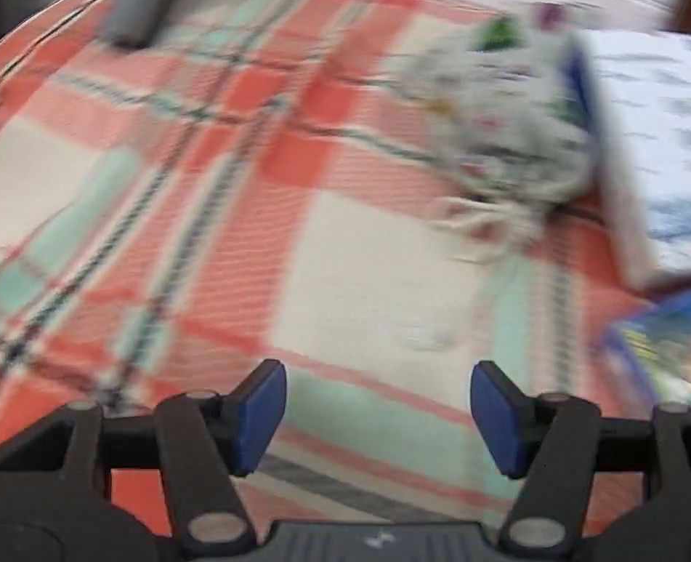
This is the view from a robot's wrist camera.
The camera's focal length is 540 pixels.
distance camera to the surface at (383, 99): 27.5 centimeters.
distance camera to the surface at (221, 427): 10.3 centimeters.
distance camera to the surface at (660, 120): 19.3 centimeters.
